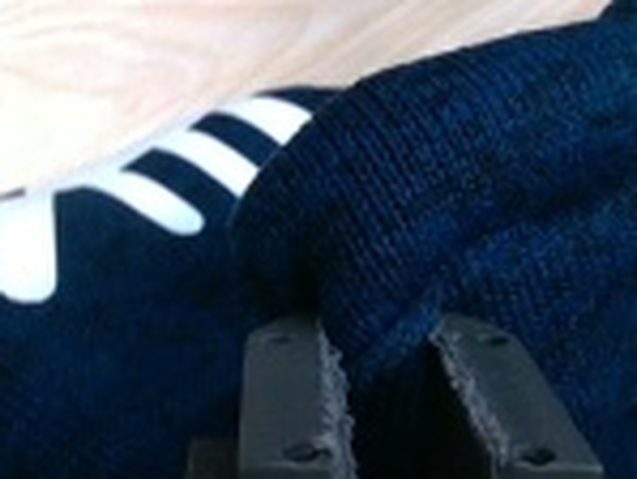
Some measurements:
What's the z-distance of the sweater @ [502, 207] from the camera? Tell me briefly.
I'd estimate 0.125 meters.
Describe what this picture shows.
A dark gripper with two jaws is positioned at a bunched-up fold of dark blue ribbed fabric with white printed shapes, lying on a light wood-grained surface.
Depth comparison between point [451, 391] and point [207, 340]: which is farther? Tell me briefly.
Point [207, 340] is more distant.
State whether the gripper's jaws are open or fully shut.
Open
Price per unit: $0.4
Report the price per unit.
$0.4 per unit
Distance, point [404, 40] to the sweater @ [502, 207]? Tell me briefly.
My estimate is 0.225 meters.
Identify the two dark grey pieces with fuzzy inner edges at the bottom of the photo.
They are the jaws of a gripper.
